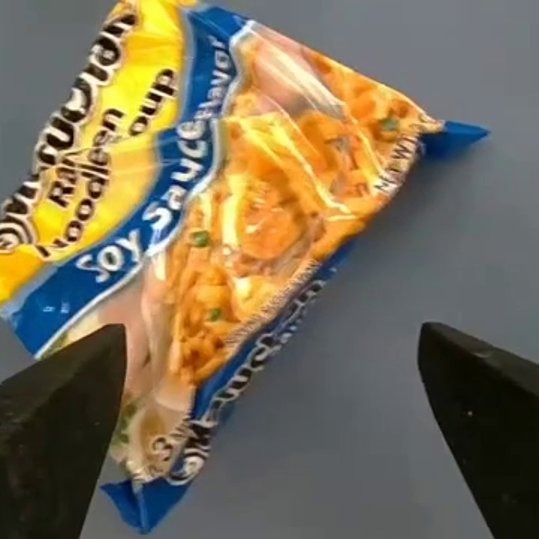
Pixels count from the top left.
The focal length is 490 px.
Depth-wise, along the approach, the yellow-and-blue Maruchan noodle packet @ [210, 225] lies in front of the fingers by 0.016 metres.
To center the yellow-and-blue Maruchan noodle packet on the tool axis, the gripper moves 0.017 metres to the left and 0.024 metres up.
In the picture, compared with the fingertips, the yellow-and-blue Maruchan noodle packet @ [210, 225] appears higher.
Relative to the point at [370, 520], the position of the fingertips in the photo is higher.
